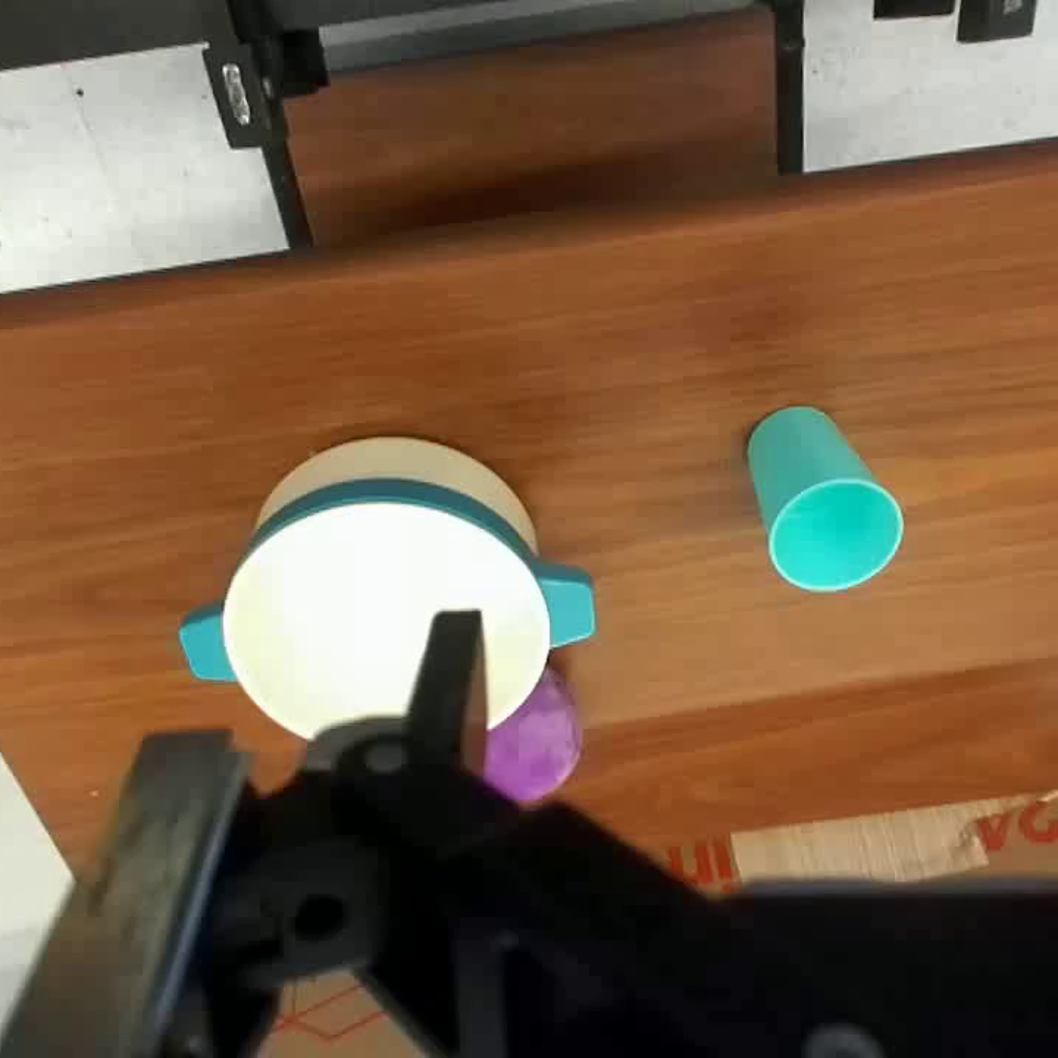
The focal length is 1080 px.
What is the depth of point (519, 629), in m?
0.42
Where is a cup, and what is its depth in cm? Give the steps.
Pixel: (828, 509)
Endpoints: (753, 430), (869, 577)
Size in pixels = √((869 - 753)² + (577 - 430)²) = 187 px
Physical size ≈ 7.5 cm
Depth = focal length · physical size / size in pixels = 1080 · 7.5 / 187 = 43.3 cm
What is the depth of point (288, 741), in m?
0.53
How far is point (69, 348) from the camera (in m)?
0.40
